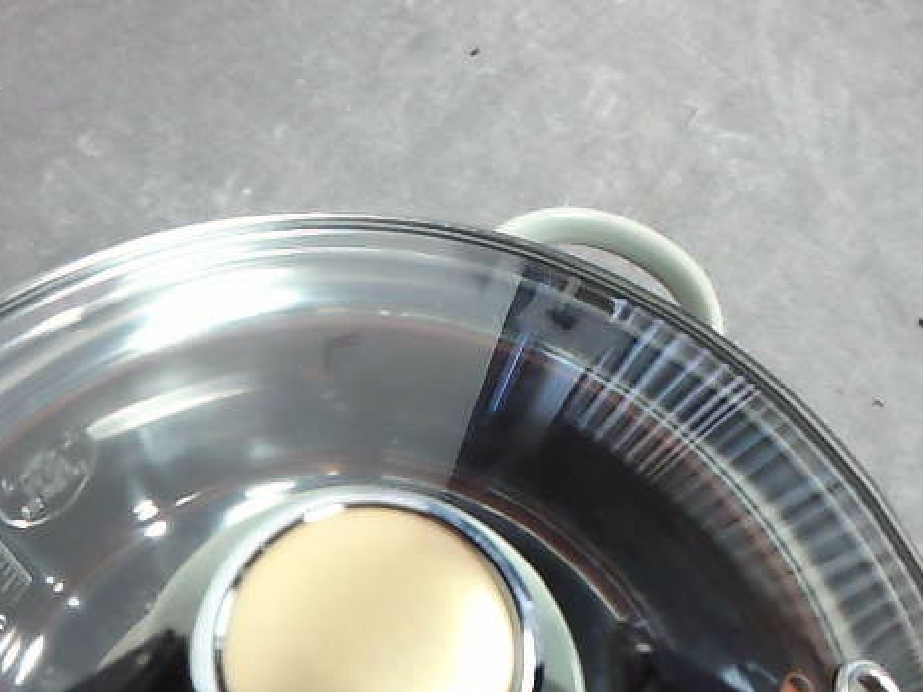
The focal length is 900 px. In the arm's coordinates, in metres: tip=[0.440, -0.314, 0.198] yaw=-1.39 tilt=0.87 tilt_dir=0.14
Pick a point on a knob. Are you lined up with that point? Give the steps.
Knob: at (372, 655)
Where the gripper would land if lowered straight down: (395, 656)
Offset right in the picture ≈ -0.004 m
Offset up in the picture ≈ -0.003 m
Picture right, in the arm's axes = (cos(yaw), sin(yaw)) = (cos(-1.39), sin(-1.39)) = (0.180, -0.984)
Picture up, in the arm's axes = (-sin(yaw), cos(yaw)) = (0.984, 0.180)
Move = offset right * picture right + offset up * picture up = -0.004 * (0.180, -0.984) + (-0.003) * (0.984, 0.180) = (-0.004, 0.003) m
New position = tip + move = (0.440, -0.314) + (-0.004, 0.003) = (0.436, -0.311) m
Length of the move = sqrt((-0.004)^2 + 0.003^2) = 0.005 m
Lined up (within 0.02 m)? 0.005 < 0.02, so yes
